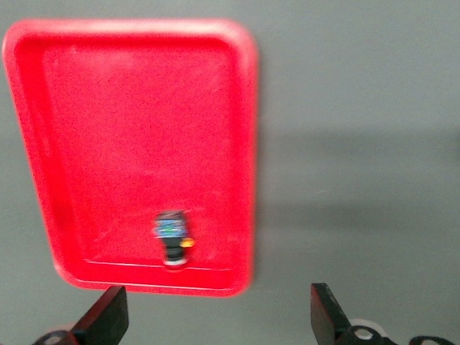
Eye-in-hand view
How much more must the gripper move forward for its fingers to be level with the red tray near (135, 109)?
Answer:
20.0 centimeters forward.
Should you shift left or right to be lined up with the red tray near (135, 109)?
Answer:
Left!
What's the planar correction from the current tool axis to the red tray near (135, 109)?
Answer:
10.7 centimeters left; 13.1 centimeters up.
